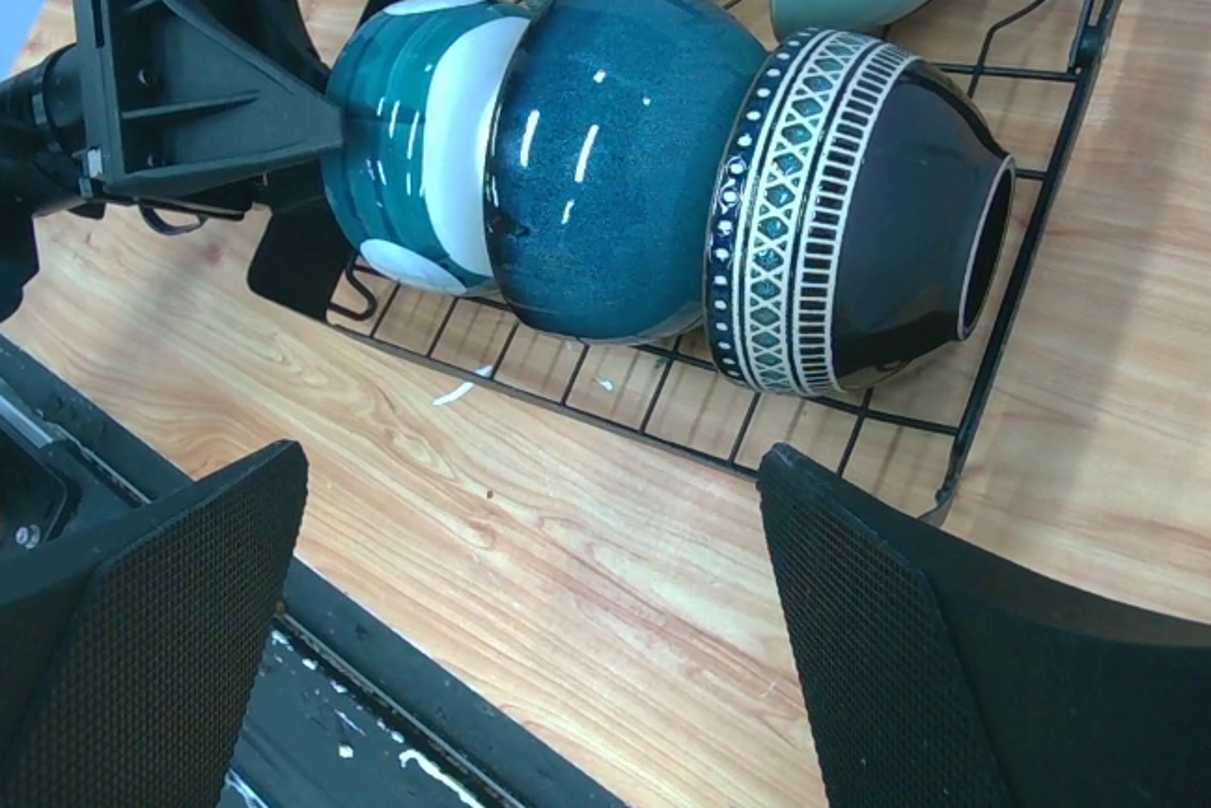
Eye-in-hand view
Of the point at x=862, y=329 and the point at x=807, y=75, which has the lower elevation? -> The point at x=862, y=329
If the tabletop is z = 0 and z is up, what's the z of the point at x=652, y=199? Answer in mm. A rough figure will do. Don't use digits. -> One hundred sixteen millimetres
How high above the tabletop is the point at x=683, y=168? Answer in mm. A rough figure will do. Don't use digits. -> One hundred fifteen millimetres
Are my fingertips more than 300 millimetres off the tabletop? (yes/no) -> No
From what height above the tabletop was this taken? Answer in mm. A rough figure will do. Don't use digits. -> Three hundred two millimetres
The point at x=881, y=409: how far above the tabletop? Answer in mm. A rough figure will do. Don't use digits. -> Zero millimetres
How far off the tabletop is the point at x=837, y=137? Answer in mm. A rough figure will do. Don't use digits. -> One hundred sixteen millimetres
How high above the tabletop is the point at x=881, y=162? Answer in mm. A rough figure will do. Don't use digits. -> One hundred ten millimetres
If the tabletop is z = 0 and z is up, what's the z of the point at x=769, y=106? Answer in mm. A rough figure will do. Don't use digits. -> One hundred twenty millimetres
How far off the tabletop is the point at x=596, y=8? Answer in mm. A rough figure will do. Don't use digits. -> One hundred twenty-nine millimetres
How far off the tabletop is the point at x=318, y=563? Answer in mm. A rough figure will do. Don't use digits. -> Zero millimetres
